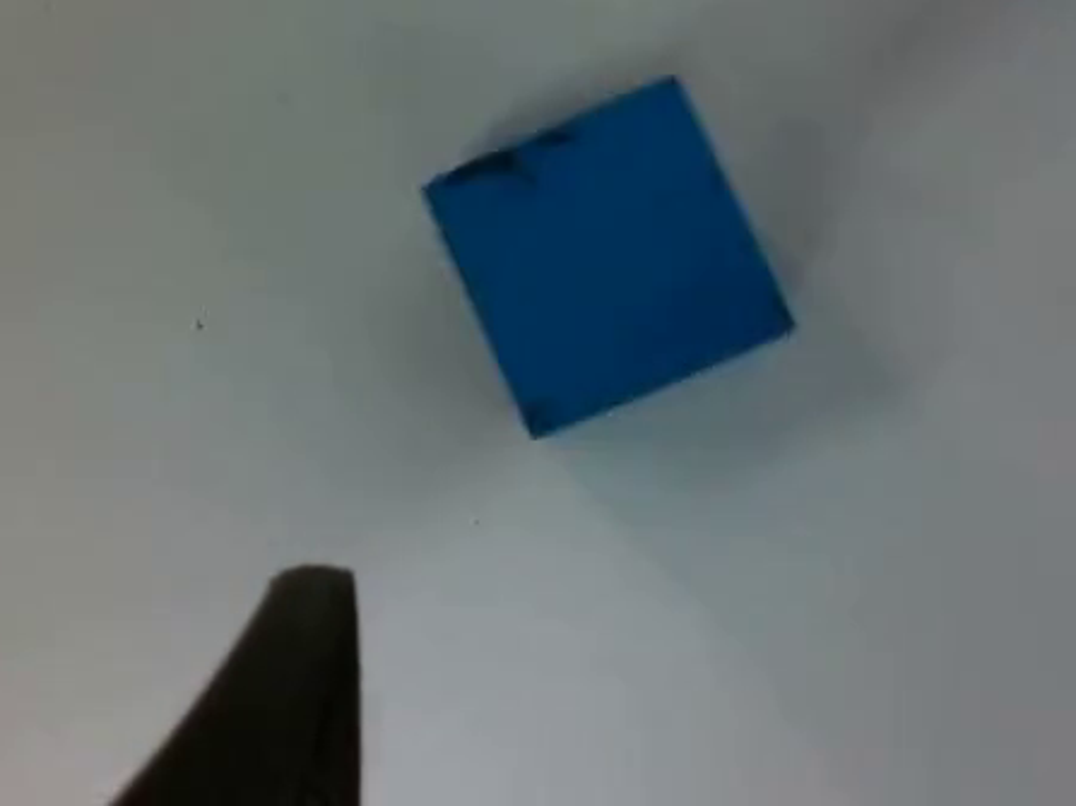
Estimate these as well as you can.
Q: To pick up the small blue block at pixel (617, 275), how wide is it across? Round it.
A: 2 in
